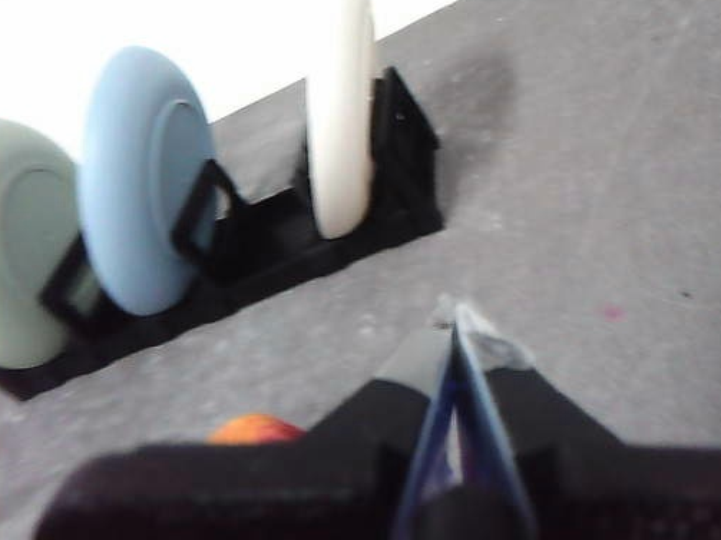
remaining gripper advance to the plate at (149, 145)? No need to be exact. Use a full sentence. The fingertips would draw even with the plate at (149, 145) after a forward move of 29 centimeters.
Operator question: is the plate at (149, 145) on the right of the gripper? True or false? False
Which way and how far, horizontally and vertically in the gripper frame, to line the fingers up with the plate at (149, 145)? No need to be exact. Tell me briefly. It's 20 centimeters to the left and 5 centimeters down.
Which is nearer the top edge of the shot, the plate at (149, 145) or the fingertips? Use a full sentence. The plate at (149, 145) is nearer the top of the shot than the fingertips.
